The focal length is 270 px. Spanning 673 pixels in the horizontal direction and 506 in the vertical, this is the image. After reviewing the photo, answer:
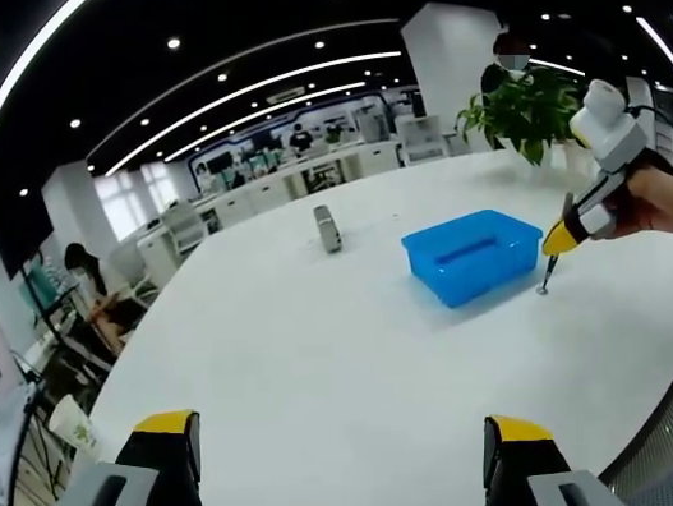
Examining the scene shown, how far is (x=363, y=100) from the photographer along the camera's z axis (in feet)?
15.533

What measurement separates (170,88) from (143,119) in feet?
2.829

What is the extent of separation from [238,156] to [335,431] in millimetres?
5556

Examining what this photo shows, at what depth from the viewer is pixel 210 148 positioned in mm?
4863

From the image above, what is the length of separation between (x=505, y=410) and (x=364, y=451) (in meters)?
0.119

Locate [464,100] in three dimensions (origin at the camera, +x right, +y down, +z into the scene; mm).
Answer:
(1600, -2033, 2809)

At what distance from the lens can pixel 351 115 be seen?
189.91 inches

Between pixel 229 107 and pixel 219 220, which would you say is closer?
pixel 219 220

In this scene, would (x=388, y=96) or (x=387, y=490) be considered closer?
(x=387, y=490)

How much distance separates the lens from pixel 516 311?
246 millimetres

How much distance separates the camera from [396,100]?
15.605 ft

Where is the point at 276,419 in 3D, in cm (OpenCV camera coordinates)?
(-5.9, 15.7, 21.8)

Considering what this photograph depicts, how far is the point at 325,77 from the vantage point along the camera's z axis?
447.1 cm

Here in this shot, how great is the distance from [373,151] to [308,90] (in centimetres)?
295.9

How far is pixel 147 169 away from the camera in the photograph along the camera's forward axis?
4.678 metres

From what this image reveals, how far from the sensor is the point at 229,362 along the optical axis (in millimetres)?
316

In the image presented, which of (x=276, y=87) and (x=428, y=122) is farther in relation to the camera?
(x=276, y=87)
